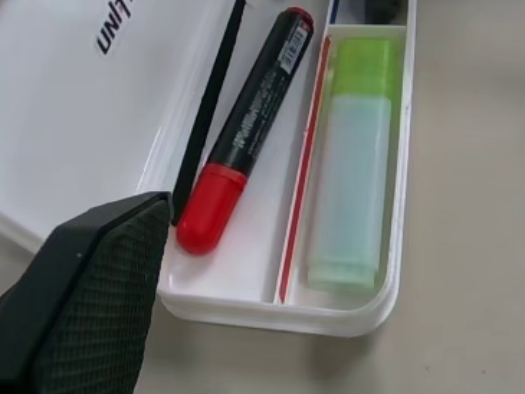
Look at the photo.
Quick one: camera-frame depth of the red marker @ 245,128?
Approximately 22.3 cm.

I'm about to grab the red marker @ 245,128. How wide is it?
Approximately 1.7 cm.

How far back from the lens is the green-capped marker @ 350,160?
Approximately 21.9 cm.

